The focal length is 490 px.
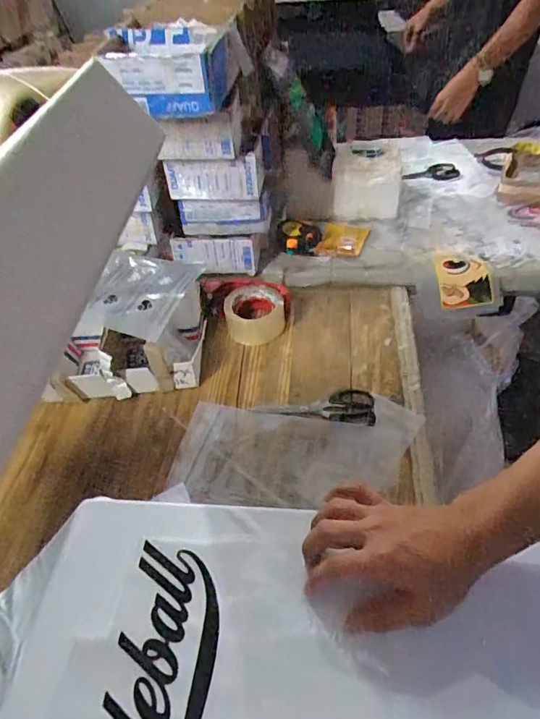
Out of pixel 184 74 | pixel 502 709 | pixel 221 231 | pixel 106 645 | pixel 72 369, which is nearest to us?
pixel 502 709

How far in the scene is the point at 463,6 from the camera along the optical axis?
1.411 m

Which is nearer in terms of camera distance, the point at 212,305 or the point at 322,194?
the point at 212,305

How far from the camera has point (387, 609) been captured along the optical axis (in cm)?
38.8

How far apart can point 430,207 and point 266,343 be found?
0.542m

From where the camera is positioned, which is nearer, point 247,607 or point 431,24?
point 247,607

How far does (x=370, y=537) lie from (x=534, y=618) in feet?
0.497

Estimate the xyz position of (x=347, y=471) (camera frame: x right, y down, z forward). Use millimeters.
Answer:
(105, 152, 666)

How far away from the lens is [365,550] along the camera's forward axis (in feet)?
1.302

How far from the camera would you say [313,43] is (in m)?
2.050

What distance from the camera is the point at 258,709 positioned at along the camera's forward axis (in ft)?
1.235

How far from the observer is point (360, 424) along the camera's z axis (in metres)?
0.714

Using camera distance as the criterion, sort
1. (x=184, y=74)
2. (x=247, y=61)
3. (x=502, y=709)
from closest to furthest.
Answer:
(x=502, y=709)
(x=184, y=74)
(x=247, y=61)

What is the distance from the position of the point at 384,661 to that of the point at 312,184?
33.51 inches

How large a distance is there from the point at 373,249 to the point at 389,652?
73.9 cm

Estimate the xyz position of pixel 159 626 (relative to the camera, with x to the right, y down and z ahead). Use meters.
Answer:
(-0.093, 0.226, 0.415)

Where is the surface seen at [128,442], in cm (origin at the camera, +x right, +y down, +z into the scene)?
(-20.8, 12.2, 72.1)

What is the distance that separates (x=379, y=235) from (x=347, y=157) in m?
0.180

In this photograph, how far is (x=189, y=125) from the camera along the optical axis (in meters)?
0.688

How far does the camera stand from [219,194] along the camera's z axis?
0.823 meters

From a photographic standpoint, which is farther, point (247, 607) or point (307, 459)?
point (307, 459)

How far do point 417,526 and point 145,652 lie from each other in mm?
245

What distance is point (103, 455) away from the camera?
2.325 feet
